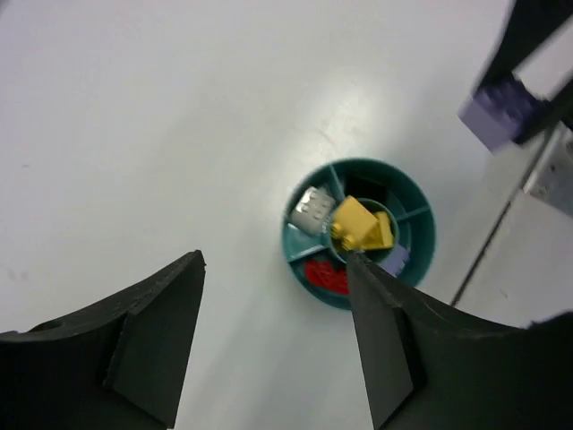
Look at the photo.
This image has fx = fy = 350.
Query: If you stood in front of the camera looking at it, would the lilac lego at pixel [496, 114] be on your left?
Result: Yes.
Query: A rope from the camera is just long enough to reach the yellow lego at pixel [353, 221]. Would it reach the lilac lego at pixel [496, 114] too?
Result: Yes.
Query: Suppose you list the objects from nearest to farthest relative to the camera. Is the yellow lego at pixel [353, 221] listed earlier than the lilac lego at pixel [496, 114]?
Result: No.
Query: Sweeping a sheet leftward across the whole view, which ends up covered last: the yellow lego at pixel [353, 221] or the lilac lego at pixel [496, 114]?
Result: The yellow lego.
